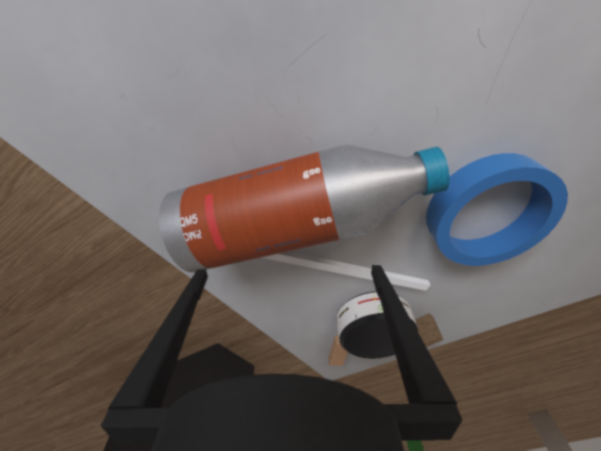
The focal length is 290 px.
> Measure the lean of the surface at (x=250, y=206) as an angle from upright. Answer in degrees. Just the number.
47
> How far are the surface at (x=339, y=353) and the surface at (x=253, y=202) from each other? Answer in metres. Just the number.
0.27
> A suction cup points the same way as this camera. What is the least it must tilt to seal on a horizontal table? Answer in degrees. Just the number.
38
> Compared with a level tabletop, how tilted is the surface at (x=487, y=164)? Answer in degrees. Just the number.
90
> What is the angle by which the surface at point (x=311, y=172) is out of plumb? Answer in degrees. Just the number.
25
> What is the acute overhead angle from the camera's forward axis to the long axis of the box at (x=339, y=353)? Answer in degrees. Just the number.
7
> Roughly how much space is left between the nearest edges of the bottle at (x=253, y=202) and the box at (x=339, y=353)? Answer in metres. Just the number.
0.19
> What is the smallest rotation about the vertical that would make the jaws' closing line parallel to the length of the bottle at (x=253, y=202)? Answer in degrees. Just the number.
14
